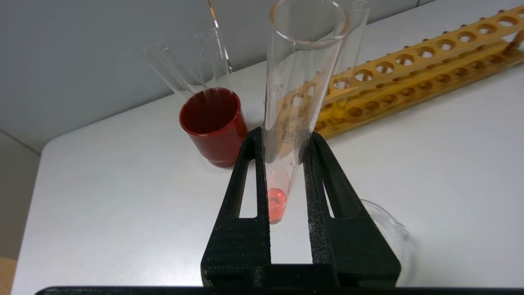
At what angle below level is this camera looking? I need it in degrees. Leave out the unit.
55
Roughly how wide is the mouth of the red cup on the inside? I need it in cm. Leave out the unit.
7.3
